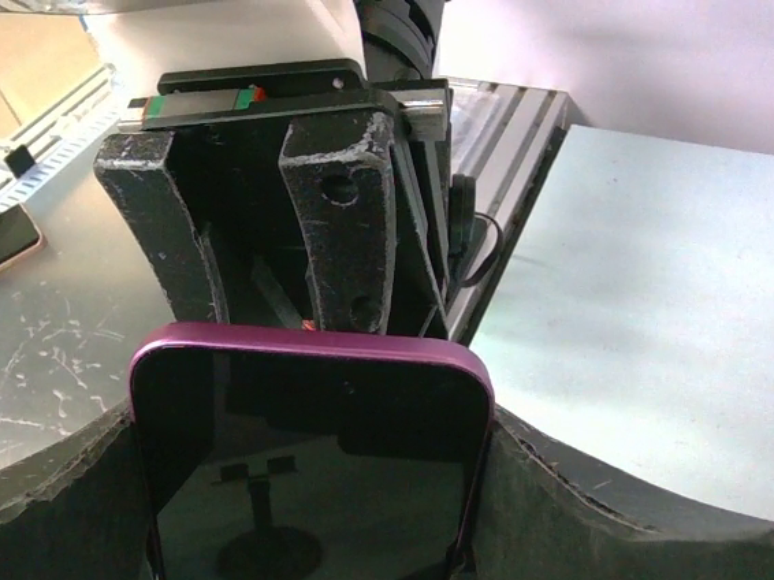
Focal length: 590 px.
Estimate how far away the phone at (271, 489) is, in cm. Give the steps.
Actual size ≈ 6.6 cm
Opposite edges: (149, 489), (475, 489)
Size in pixels = 475 - 149 = 326 px
Distance from the camera = focal length * actual size / size in pixels = 590 * 6.6 / 326 = 11.9 cm
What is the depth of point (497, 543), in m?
0.112
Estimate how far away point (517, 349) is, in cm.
40.4
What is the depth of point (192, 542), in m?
0.127
